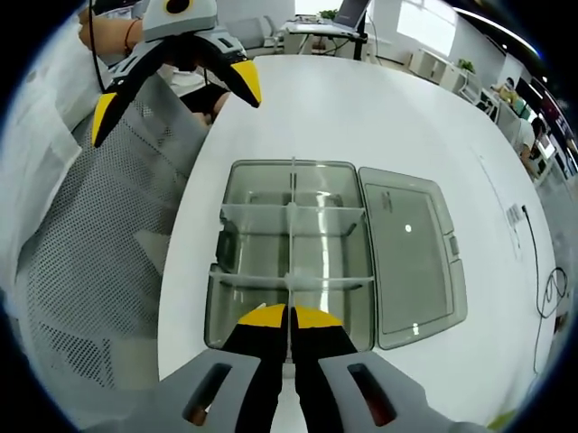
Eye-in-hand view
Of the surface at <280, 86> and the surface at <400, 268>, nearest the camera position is the surface at <400, 268>.
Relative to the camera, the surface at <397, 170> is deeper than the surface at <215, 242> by 4.4 cm.
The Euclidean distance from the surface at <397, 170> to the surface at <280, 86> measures 30.8 cm.
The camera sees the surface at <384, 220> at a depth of 16.3 cm.
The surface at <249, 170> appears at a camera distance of 17.7 cm.
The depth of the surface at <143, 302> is 14.9 cm.
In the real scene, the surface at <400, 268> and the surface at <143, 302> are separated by 26.3 cm, point to point.
